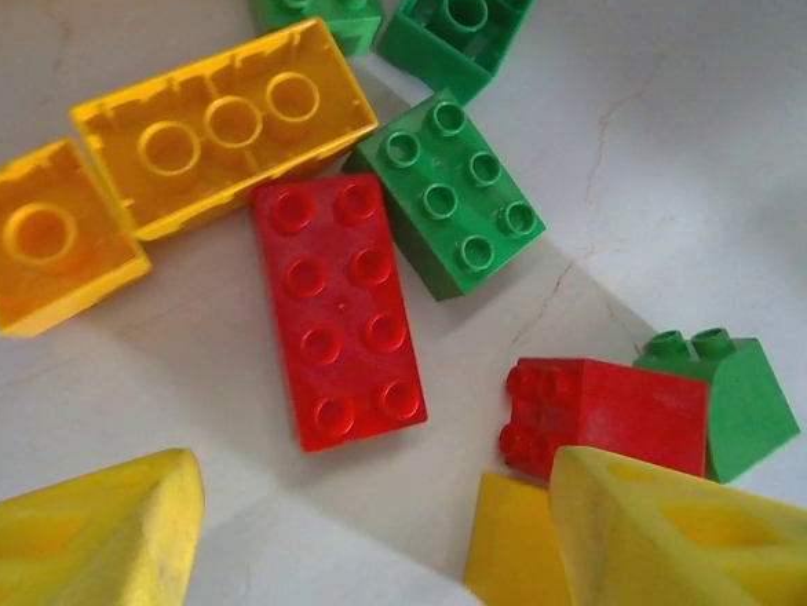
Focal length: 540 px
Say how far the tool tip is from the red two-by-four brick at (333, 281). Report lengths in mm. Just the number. 48
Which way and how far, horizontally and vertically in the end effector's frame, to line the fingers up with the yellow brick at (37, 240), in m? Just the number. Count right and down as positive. [-0.072, -0.029]
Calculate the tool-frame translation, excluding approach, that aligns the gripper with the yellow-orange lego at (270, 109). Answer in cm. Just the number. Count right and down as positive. [-2.5, -5.2]
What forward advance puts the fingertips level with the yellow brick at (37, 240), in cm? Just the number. 3.6
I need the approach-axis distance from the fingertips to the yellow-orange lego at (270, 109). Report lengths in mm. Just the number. 64
